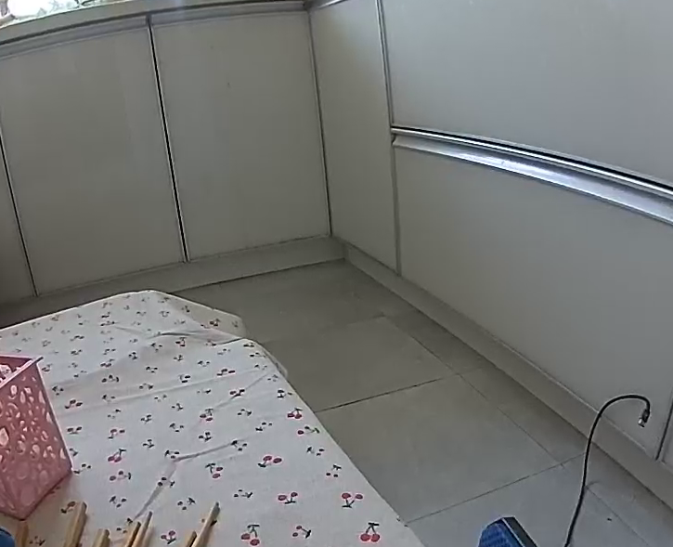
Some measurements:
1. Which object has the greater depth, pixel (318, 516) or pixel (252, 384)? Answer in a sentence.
Pixel (252, 384) is further.
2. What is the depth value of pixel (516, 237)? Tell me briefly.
About 84.9 cm.
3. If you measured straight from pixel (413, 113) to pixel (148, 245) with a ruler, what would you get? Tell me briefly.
Around 74.5 cm, point to point.
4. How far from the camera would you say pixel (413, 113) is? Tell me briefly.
Around 105.9 cm.
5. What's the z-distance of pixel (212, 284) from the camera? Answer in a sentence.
I'd say 150.6 cm.
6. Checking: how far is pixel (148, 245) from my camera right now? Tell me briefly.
Around 140.2 cm.
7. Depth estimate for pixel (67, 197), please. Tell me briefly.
Somewhere near 128.1 cm.
